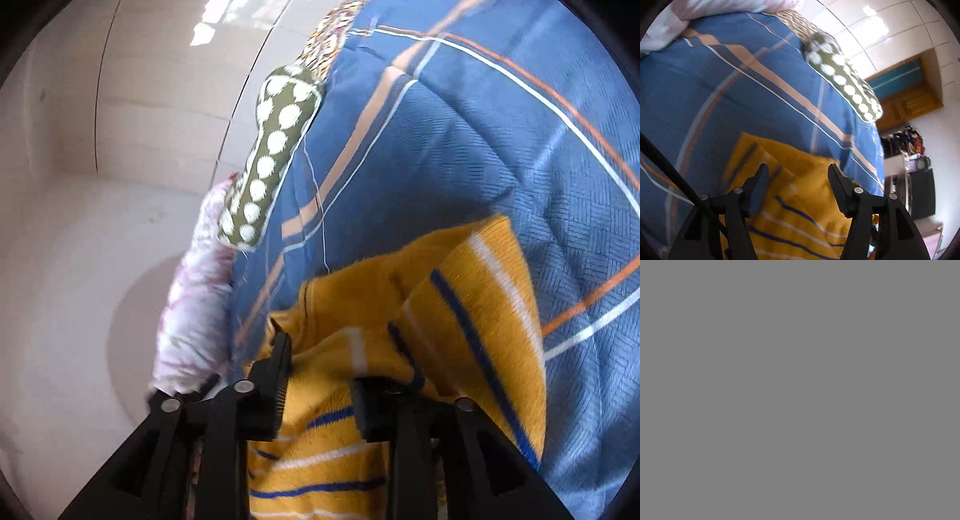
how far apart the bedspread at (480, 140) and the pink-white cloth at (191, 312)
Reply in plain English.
About 73.0 cm.
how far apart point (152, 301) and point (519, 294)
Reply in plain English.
About 176.1 cm.
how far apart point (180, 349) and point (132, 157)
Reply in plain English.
About 205.6 cm.
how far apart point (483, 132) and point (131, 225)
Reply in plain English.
About 220.0 cm.
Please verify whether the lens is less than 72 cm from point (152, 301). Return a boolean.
false
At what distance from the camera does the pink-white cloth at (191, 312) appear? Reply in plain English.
Approximately 64.2 cm.
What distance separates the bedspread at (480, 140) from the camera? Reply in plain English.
About 9.7 cm.
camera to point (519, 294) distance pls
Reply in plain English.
About 6.3 cm.
